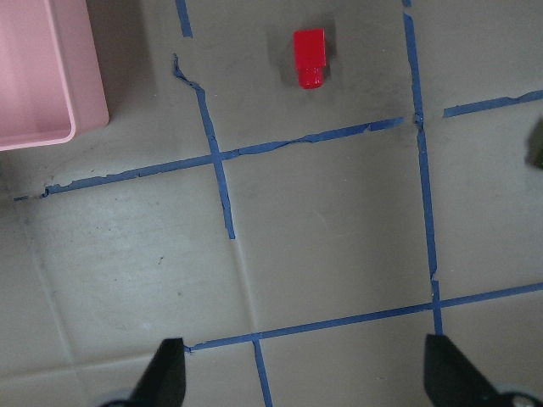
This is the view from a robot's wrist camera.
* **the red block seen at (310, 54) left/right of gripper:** right
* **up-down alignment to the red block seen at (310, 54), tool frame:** 18.2 centimeters up
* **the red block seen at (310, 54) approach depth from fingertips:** 26.7 centimeters
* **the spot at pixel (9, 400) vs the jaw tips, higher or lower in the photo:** lower
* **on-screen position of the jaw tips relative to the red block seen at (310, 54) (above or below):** below
